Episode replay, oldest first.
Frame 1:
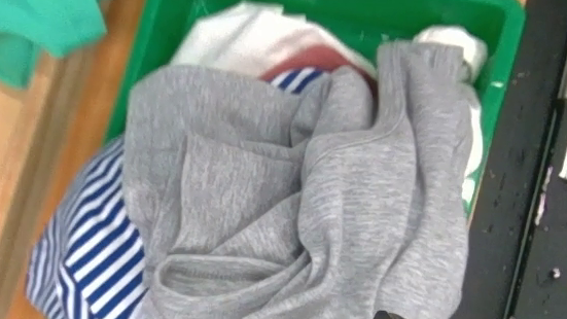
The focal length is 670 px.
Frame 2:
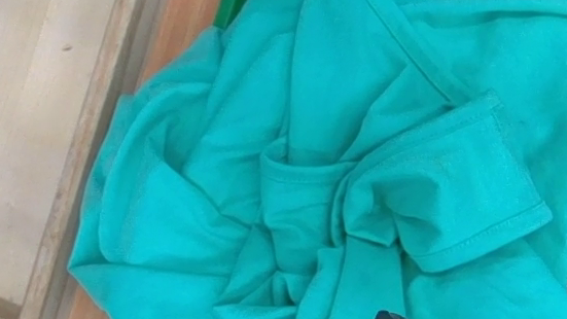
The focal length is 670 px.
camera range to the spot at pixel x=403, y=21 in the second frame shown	36.9 cm
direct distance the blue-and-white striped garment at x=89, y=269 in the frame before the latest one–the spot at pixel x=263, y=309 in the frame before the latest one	11.1 cm
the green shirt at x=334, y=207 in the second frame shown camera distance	34.4 cm
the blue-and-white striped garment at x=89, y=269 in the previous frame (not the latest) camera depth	35.6 cm
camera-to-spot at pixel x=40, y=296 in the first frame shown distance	40.9 cm
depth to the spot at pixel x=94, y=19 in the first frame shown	45.8 cm
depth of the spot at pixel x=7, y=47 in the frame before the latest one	48.1 cm
